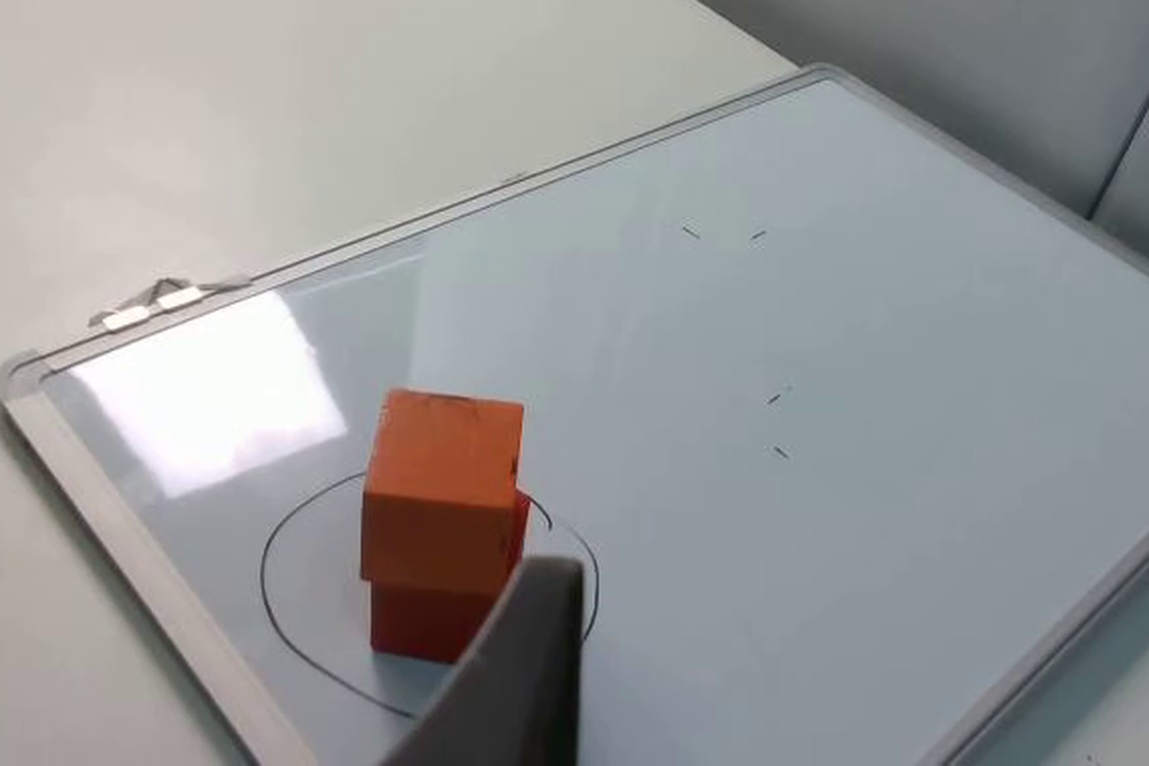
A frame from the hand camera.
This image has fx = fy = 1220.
For the orange cube at (438, 533), the width is 5.0 centimetres.
The orange cube at (438, 533) lies at roughly 41.7 centimetres from the camera.
